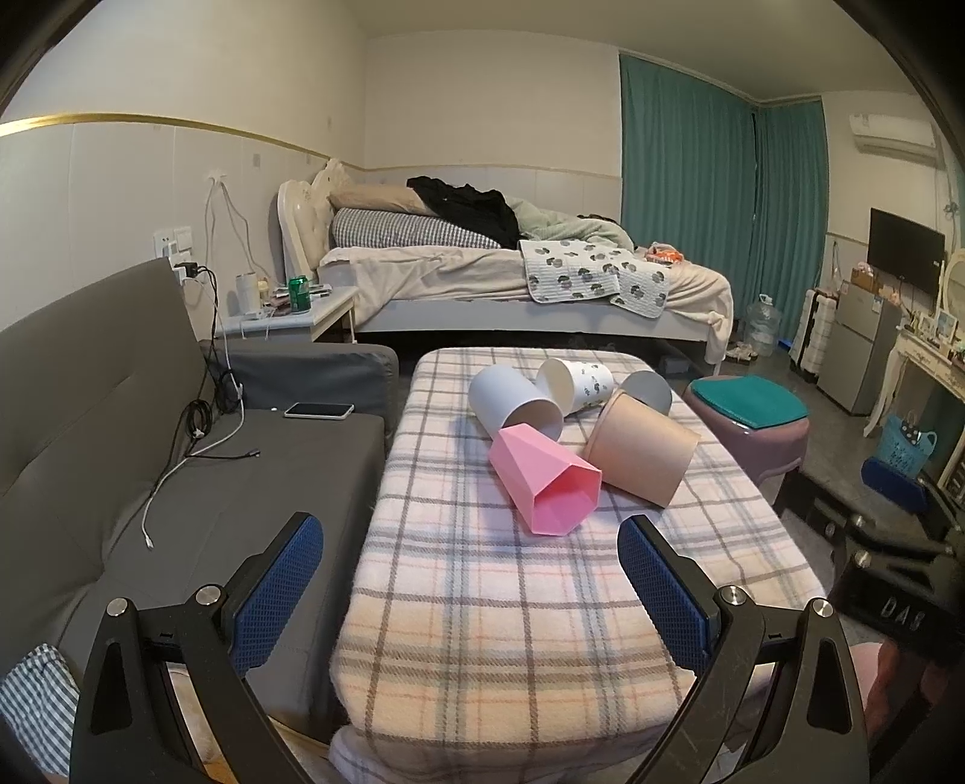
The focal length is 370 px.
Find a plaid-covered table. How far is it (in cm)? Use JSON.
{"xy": [482, 603], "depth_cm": 23.1}
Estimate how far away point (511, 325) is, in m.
1.544
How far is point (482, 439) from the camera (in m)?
0.408
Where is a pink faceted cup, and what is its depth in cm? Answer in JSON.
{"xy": [543, 482], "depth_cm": 25.9}
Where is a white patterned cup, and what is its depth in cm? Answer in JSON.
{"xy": [576, 377], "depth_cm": 41.6}
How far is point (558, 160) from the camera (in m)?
2.414
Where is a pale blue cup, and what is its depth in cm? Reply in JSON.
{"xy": [512, 401], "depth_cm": 34.9}
